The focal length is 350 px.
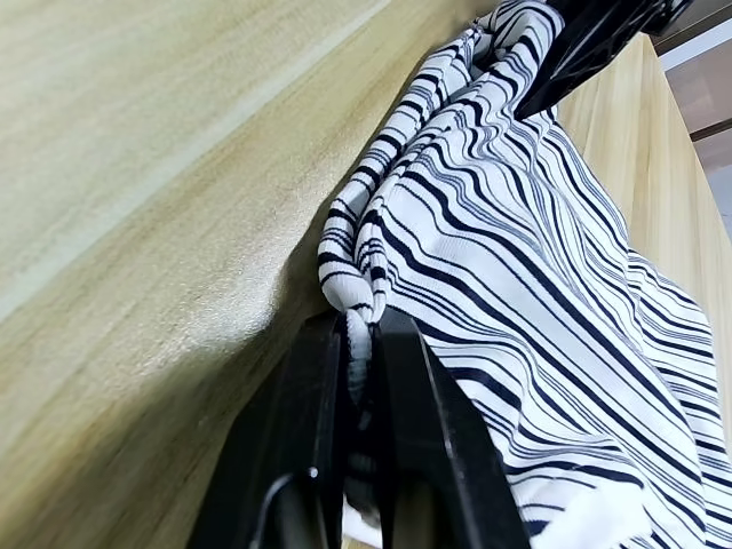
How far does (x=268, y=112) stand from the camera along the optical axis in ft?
0.336

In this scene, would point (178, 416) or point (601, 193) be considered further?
point (601, 193)

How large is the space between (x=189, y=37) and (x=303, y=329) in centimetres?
8.4

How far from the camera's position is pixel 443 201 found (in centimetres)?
12.7

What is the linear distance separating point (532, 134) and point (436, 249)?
0.329ft

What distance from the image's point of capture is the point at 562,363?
144mm

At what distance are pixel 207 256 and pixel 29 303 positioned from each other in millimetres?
33

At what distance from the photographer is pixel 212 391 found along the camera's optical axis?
0.078 metres

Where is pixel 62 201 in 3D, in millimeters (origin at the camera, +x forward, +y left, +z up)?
(68, 60, 18)

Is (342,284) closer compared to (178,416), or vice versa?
(178,416)

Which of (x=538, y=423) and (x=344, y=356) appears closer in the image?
(x=344, y=356)

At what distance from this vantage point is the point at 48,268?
0.065 m

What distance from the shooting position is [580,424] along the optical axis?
0.137m

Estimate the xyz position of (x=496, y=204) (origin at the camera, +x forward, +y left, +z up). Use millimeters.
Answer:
(143, -54, 37)

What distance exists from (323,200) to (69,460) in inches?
3.26

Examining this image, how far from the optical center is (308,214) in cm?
10.1

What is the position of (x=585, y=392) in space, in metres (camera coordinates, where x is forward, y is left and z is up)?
(0.147, -0.093, -0.042)

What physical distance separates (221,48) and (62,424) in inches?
3.95

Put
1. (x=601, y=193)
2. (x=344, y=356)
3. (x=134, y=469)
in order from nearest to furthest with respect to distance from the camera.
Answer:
(x=134, y=469) → (x=344, y=356) → (x=601, y=193)

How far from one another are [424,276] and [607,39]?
0.143 meters

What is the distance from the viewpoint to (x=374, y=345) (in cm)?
8.6

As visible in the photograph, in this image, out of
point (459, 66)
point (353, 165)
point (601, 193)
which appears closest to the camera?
point (353, 165)

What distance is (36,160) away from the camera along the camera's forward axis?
2.62 inches
